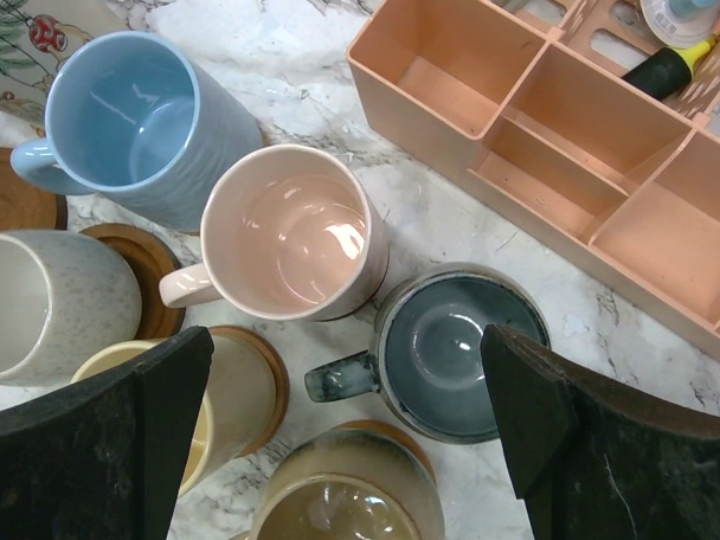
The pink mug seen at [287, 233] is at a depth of 31.6 centimetres.
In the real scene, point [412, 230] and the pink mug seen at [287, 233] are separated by 8.5 centimetres, point to point.
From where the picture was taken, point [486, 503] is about 29.3 centimetres away.
